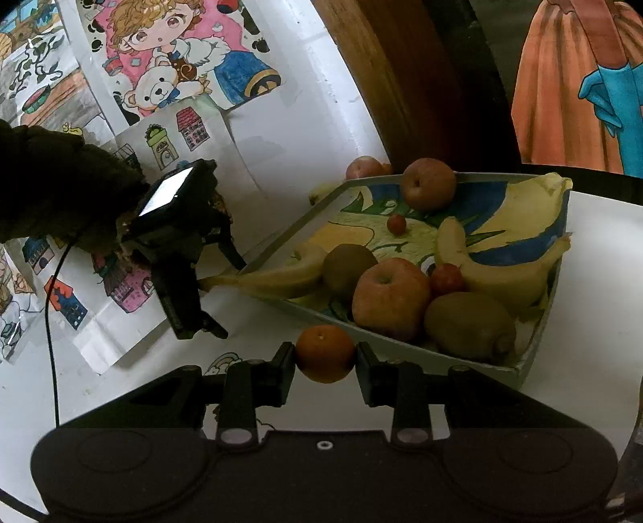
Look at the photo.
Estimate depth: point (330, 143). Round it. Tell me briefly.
51 cm.
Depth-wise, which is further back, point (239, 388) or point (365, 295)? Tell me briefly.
Point (365, 295) is further away.
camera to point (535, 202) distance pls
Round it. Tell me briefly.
Its depth is about 26 cm.
